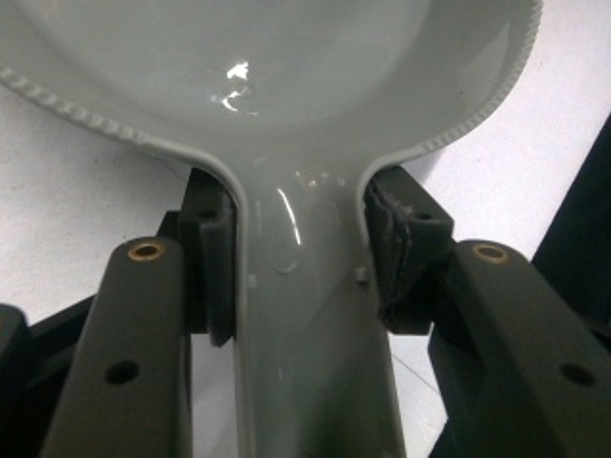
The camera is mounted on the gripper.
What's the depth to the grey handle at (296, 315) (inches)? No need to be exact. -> approximately 3 in
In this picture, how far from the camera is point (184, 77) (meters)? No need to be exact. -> approximately 0.11 m
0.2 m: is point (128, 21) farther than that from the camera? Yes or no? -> no
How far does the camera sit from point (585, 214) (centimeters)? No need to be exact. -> approximately 28 cm
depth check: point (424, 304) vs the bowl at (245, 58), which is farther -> the bowl at (245, 58)
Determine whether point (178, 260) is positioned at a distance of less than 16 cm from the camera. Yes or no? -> yes
